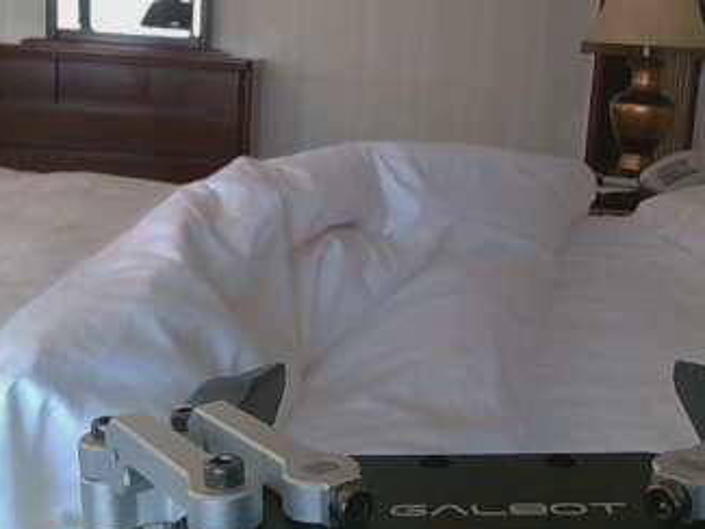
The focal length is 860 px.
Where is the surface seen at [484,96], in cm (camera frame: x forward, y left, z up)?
(395.4, -62.5, 79.3)

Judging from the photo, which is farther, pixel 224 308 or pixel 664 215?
pixel 664 215

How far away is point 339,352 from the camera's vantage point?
0.742 m

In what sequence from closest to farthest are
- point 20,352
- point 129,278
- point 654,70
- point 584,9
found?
point 20,352
point 129,278
point 654,70
point 584,9

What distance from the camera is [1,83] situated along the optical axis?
3427 mm

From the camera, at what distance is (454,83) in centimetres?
393.7

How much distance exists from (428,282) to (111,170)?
9.389ft

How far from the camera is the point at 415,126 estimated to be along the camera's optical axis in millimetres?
3993

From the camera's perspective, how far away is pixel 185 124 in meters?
3.474

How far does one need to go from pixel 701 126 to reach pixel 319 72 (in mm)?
1815

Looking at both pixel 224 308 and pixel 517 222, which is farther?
pixel 517 222

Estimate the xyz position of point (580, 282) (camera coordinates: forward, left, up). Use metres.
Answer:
(1.526, -0.412, -0.033)

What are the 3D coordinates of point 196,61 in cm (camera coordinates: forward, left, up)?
(341.6, 61.7, 80.9)

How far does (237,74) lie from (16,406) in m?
3.190

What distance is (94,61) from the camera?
3.409m

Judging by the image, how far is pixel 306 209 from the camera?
74.0cm

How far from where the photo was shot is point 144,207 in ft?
5.668

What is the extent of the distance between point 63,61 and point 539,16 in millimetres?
2080

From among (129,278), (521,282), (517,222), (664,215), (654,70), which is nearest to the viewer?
(129,278)

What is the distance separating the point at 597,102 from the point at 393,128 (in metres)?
0.963

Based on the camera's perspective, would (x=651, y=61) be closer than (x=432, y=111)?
Yes

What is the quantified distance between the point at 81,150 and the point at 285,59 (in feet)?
3.250

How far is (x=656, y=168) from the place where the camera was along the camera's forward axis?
96.61 inches
